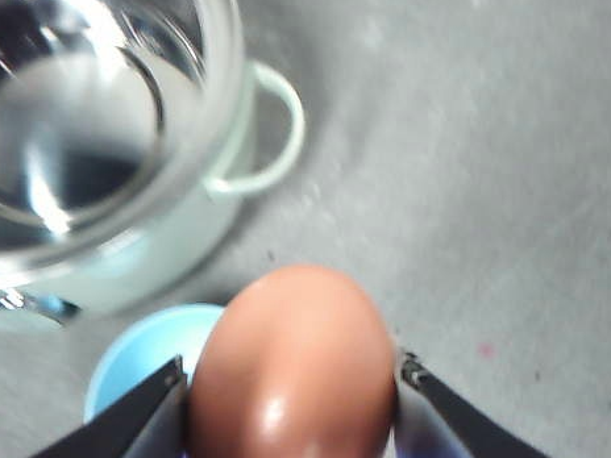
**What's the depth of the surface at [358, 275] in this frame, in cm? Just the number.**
39.9

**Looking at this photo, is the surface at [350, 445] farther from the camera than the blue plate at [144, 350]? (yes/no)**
no

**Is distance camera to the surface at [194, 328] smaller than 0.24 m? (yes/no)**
no

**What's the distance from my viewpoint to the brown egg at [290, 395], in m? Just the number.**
0.105

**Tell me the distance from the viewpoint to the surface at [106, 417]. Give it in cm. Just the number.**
9.6

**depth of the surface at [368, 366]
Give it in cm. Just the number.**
11.5

